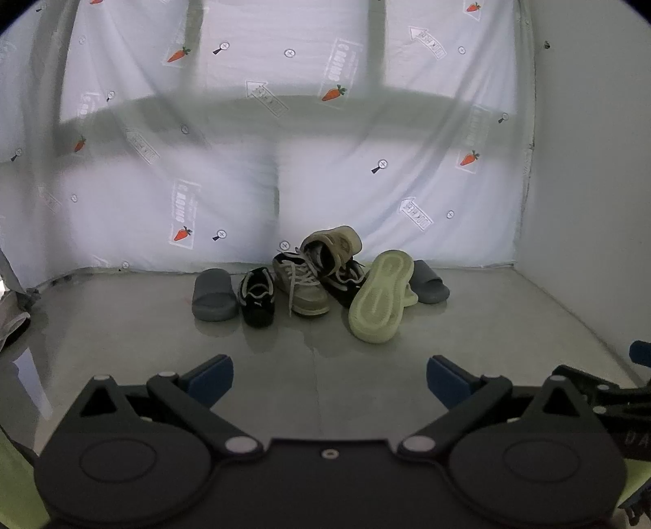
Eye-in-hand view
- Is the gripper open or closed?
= The gripper is open.
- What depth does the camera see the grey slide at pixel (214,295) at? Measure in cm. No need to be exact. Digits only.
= 63
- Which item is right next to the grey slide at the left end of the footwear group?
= a black shoe
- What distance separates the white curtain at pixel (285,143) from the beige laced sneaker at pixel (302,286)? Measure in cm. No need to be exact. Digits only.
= 39
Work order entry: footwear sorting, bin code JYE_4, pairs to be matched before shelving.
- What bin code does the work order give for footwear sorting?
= JYE_4
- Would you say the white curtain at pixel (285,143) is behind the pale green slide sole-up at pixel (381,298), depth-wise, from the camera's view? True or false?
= True.
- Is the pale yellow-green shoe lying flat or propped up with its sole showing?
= It is propped up with its sole showing.
